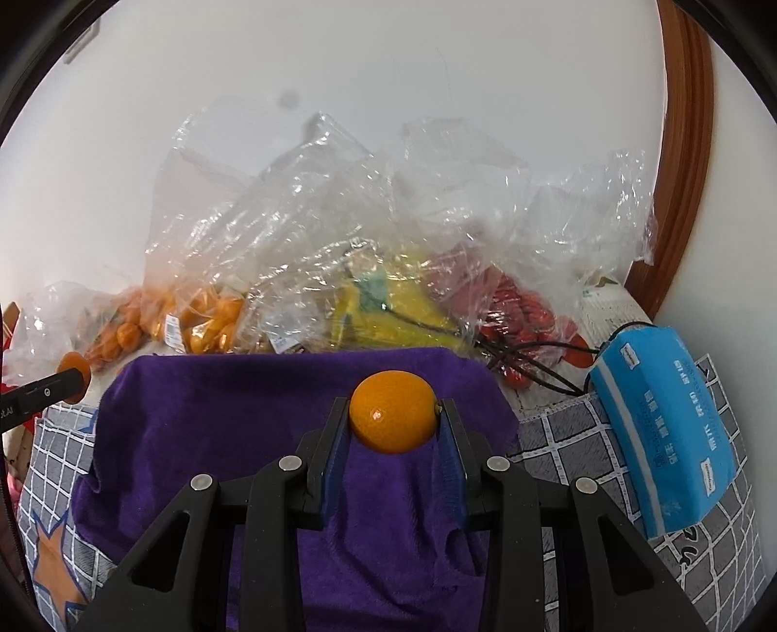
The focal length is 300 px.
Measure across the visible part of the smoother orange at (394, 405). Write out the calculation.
Real size ≈ 3.2 cm
Opposite edges: (394, 370), (394, 454)
Size in the image = 454 − 370 = 84 px
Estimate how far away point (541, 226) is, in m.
0.264
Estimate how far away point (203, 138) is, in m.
0.224
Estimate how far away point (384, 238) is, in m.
0.222
